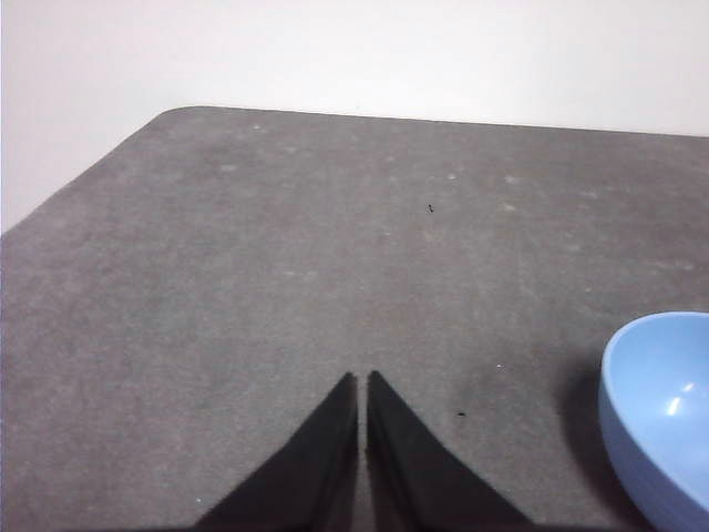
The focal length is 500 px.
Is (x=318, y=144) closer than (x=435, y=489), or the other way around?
(x=435, y=489)

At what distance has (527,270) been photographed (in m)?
0.39

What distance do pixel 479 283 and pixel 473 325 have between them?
5.2 cm

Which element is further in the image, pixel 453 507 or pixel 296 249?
pixel 296 249

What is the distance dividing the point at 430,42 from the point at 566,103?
20.7cm

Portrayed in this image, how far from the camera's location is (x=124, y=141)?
1.911ft

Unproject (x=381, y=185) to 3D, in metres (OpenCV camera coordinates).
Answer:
(0.019, -0.083, 0.515)

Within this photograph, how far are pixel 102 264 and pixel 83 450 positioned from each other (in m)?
0.17

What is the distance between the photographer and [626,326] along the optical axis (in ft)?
0.81

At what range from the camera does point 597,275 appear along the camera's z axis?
15.42 inches

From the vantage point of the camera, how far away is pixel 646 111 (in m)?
0.70

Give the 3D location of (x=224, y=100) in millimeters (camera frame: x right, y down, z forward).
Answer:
(-191, -230, 698)

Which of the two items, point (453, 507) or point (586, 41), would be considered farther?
point (586, 41)

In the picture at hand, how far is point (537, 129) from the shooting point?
69.7 cm

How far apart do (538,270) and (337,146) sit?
30.8 centimetres

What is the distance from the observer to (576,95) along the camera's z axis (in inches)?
27.07

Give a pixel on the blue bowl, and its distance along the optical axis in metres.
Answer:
(663,412), 0.266 metres

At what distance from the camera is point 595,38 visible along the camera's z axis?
0.65 m
